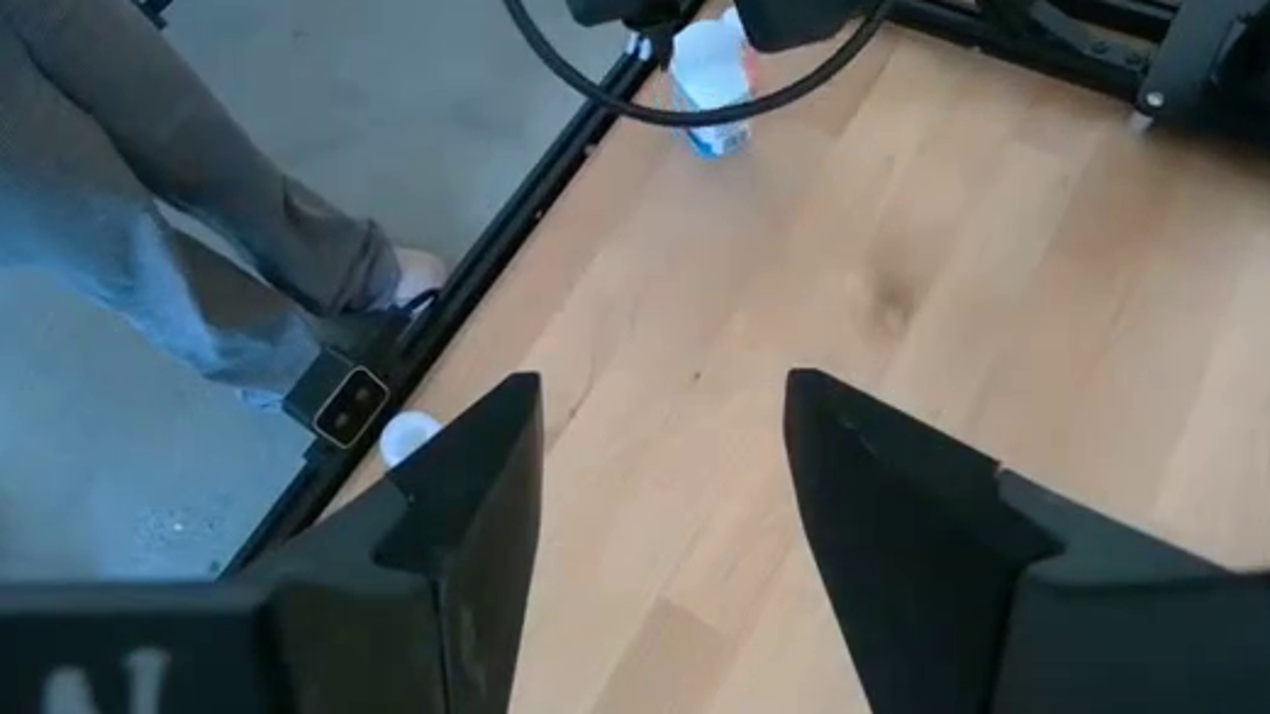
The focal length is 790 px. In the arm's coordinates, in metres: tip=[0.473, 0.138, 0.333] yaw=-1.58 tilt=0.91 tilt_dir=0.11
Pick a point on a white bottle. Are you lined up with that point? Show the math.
White bottle: at (713, 84)
Where the gripper would land, going straight down: (728, 652)
Gap right in the picture ≈ 0.016 m
Gap up in the picture ≈ 0.303 m
Picture right, in the arm's axes = (cos(yaw), sin(yaw)) = (cos(-1.58), sin(-1.58)) = (-0.009, -1.000)
Picture up, in the arm's axes = (-sin(yaw), cos(yaw)) = (1.000, -0.009)
Move = gap right × picture right + gap up × picture up = 0.016 × (-0.009, -1.000) + 0.303 × (1.000, -0.009) = (0.303, -0.019) m
Goal = tip + move = (0.473, 0.138) + (0.303, -0.019) = (0.776, 0.119) m
Length of the move = √(0.303² + (-0.019)²) = 0.304 m
Lined up (within 0.02 m)? 0.304 ≥ 0.02, so no
